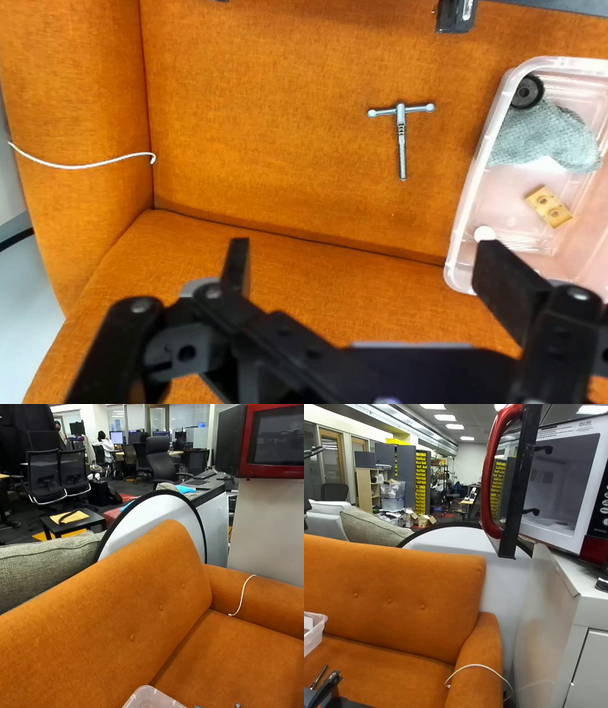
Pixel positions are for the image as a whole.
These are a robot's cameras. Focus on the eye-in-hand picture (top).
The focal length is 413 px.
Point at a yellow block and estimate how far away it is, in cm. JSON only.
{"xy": [548, 205], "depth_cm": 76.1}
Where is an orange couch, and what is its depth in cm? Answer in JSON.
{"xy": [266, 113], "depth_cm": 79.8}
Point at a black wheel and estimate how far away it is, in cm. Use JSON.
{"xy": [527, 92], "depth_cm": 65.8}
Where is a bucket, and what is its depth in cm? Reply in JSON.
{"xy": [472, 185], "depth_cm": 66.0}
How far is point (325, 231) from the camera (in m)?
0.900
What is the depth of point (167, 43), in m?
0.781
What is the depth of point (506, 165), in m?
0.768
